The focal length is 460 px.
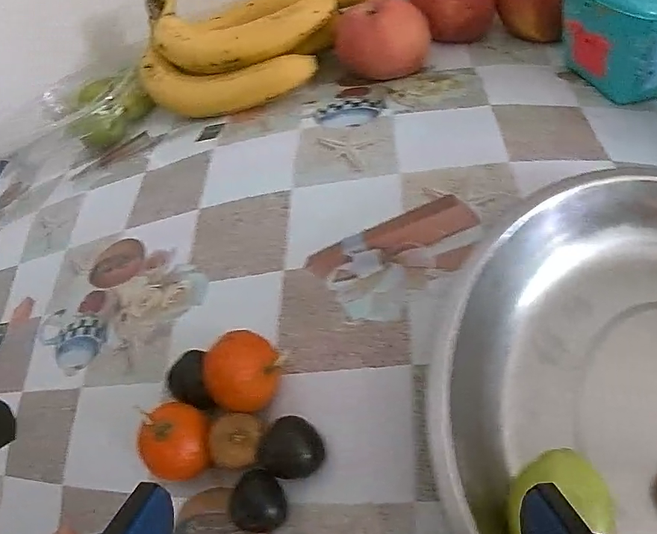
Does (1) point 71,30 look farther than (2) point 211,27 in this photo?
Yes

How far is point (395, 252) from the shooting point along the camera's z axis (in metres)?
0.24

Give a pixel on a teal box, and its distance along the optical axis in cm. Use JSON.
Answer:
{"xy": [623, 35], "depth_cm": 22.5}

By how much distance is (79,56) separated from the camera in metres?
0.45

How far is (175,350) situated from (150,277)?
0.06m

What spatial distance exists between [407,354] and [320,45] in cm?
28.2

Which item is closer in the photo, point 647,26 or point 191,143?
point 647,26

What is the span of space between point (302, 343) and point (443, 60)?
0.26m

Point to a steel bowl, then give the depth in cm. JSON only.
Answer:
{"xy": [496, 266], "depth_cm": 18.5}

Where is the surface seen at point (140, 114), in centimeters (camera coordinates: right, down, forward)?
(-18.7, -16.2, 42.2)

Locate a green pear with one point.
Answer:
(562,482)

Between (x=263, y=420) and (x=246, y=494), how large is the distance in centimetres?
4.3

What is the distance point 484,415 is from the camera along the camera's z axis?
0.545 feet

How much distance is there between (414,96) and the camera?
1.028 feet

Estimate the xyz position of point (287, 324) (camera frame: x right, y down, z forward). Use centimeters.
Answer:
(-2.1, 2.9, 22.9)

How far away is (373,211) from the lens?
0.841ft

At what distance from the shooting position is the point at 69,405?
0.24 m

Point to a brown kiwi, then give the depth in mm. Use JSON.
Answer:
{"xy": [234, 439], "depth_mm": 176}

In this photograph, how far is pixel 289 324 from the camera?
0.23 meters

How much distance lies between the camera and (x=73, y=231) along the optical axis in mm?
342

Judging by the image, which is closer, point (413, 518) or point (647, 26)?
point (413, 518)
